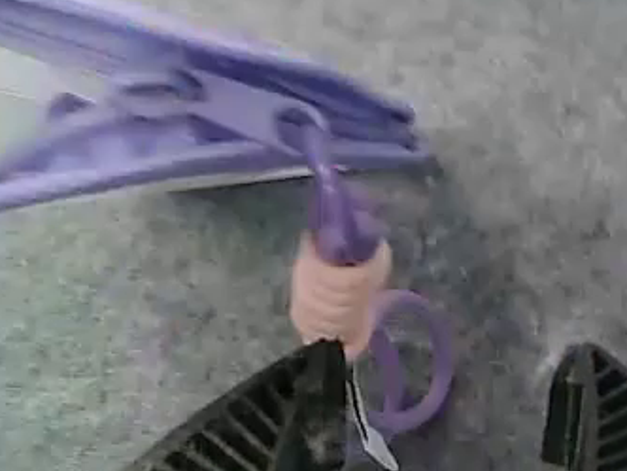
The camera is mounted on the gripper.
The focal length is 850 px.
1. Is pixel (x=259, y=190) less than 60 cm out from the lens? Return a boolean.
true
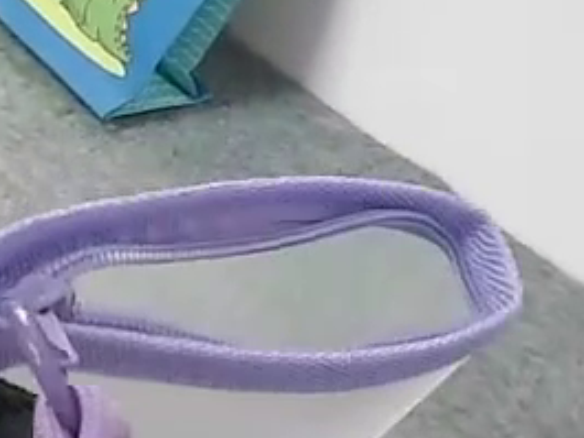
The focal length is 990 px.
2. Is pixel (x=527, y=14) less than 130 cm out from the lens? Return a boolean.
true
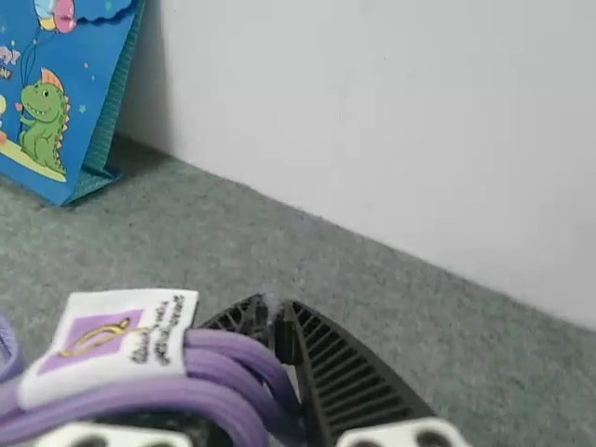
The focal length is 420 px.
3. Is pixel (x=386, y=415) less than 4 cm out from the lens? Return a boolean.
false
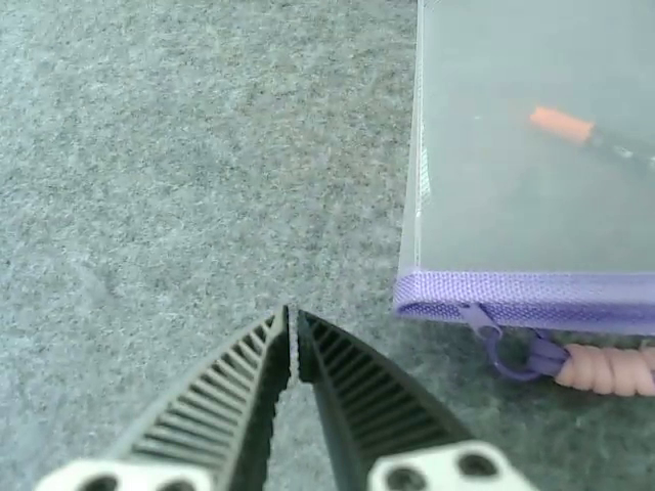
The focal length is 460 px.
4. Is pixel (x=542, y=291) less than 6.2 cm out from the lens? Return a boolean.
false
